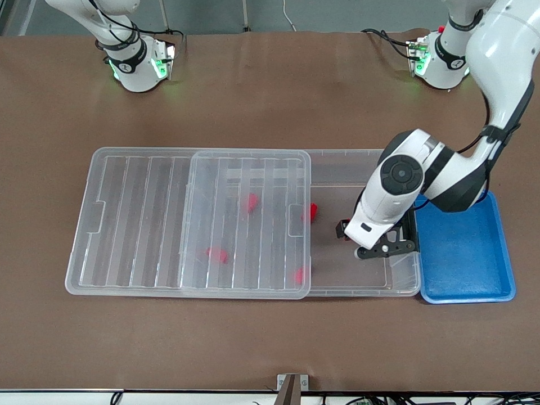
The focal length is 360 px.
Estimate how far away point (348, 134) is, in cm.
123.1
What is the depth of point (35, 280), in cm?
107.3
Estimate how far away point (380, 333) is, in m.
1.01
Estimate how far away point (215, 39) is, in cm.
138.9
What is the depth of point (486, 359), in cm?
98.4
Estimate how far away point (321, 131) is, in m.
1.24
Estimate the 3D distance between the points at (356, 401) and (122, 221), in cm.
77.3
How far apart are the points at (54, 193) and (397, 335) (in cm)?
113.9
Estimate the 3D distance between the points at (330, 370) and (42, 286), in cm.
86.5
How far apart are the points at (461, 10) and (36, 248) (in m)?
1.42
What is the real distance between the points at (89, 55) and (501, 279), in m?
1.60
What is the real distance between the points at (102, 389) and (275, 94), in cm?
103.8
